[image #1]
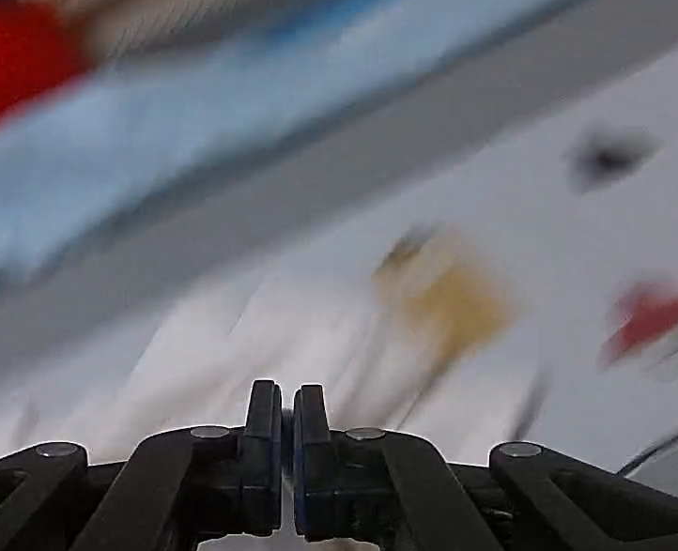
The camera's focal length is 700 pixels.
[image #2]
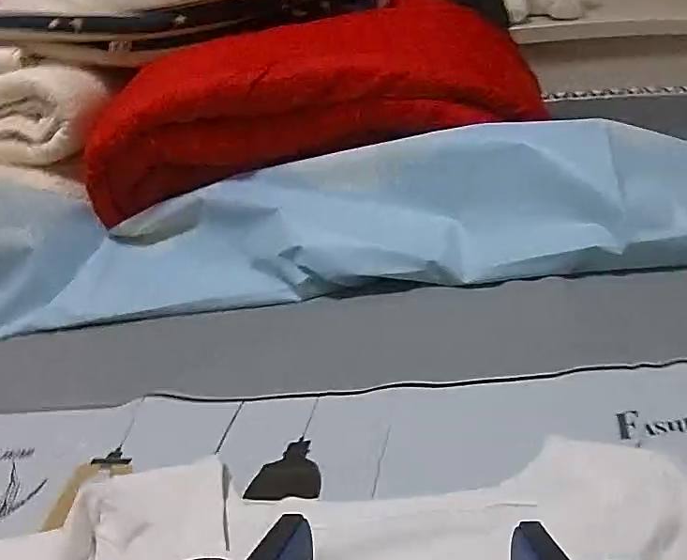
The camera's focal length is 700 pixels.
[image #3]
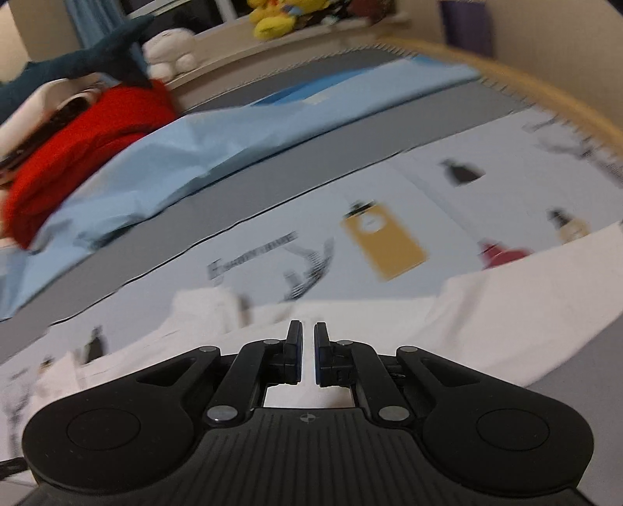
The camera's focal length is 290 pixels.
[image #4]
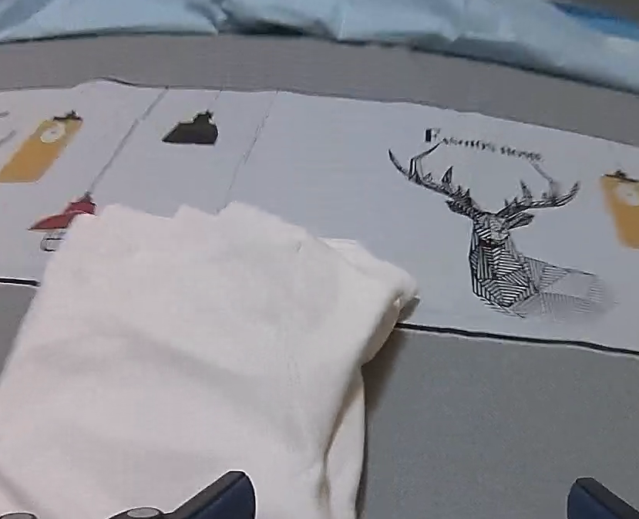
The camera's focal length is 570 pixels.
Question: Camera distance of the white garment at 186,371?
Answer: The white garment at 186,371 appears at a camera distance of 0.312 meters.

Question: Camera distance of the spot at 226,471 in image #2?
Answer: In camera coordinates, the spot at 226,471 in image #2 has a depth of 0.501 meters.

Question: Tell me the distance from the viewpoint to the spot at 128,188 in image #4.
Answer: Looking through the camera, the spot at 128,188 in image #4 is about 0.510 meters away.

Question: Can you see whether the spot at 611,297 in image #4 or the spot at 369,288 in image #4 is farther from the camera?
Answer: Between the spot at 611,297 in image #4 and the spot at 369,288 in image #4, the more distant from the lens is the spot at 611,297 in image #4.

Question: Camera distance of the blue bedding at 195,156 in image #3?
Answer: From where the picture was taken, the blue bedding at 195,156 in image #3 is about 0.491 meters away.

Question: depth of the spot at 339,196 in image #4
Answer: The depth of the spot at 339,196 in image #4 is 0.501 meters.

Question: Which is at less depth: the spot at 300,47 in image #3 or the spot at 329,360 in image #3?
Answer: Of the spot at 329,360 in image #3 and the spot at 300,47 in image #3, the one nearer the lens is the spot at 329,360 in image #3.

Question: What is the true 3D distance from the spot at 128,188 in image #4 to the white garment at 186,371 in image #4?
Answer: A straight line from the spot at 128,188 in image #4 to the white garment at 186,371 in image #4 would be 0.257 meters long.

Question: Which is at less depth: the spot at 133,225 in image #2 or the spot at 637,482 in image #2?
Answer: Of the spot at 133,225 in image #2 and the spot at 637,482 in image #2, the shallower in depth is the spot at 637,482 in image #2.

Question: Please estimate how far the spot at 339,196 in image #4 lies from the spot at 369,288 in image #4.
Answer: The real-world distance between the spot at 339,196 in image #4 and the spot at 369,288 in image #4 is approximately 0.171 meters.

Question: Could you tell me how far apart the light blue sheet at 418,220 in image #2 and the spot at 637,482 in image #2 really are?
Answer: Between the light blue sheet at 418,220 in image #2 and the spot at 637,482 in image #2, the distance is 0.387 meters.

